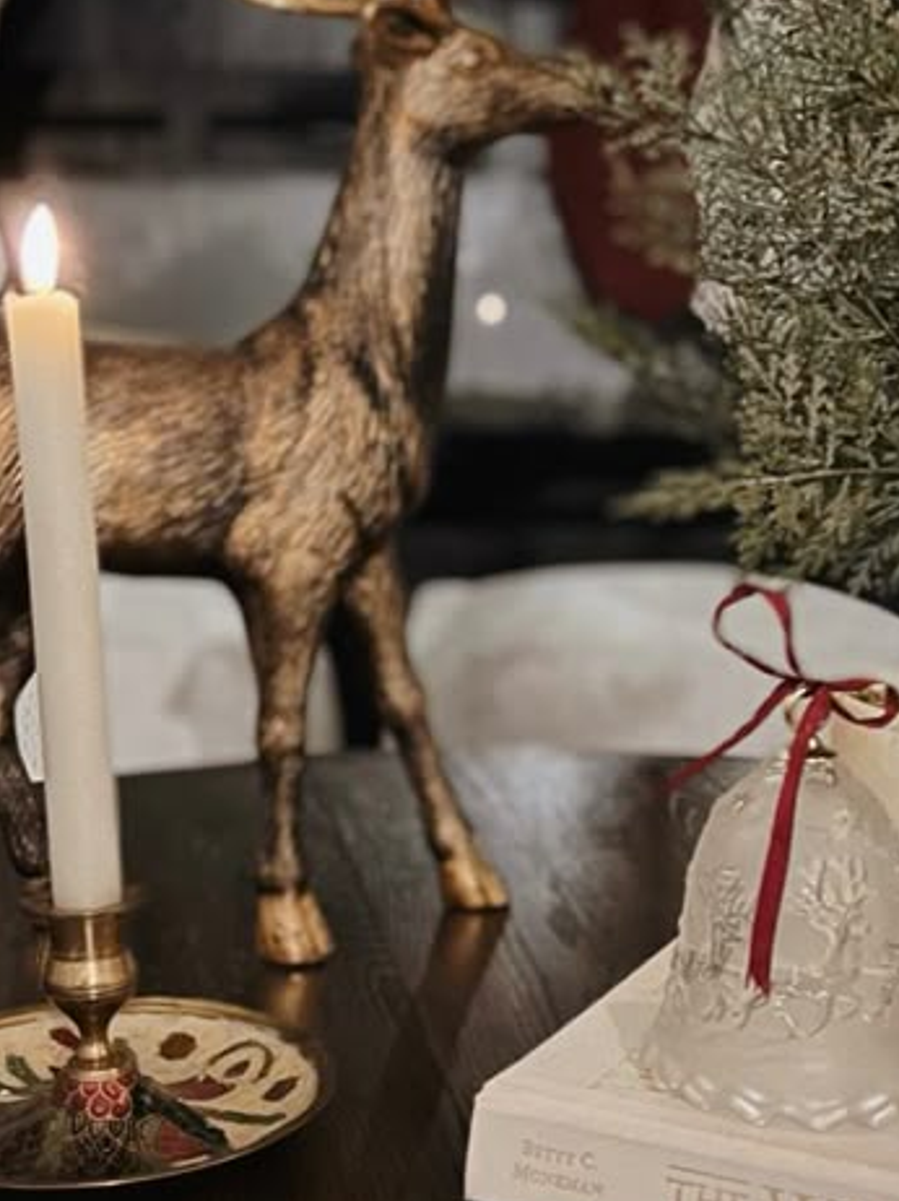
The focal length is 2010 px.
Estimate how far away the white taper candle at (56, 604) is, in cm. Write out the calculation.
Endpoints: (34, 209), (92, 916)
Actual size ≈ 24.2 cm
Apparent size = √((92 - 34)² + (916 - 209)²) = 709 px
Distance from the camera = focal length × actual size / apparent size = 2010 × 24.2 / 709 = 68.6 cm
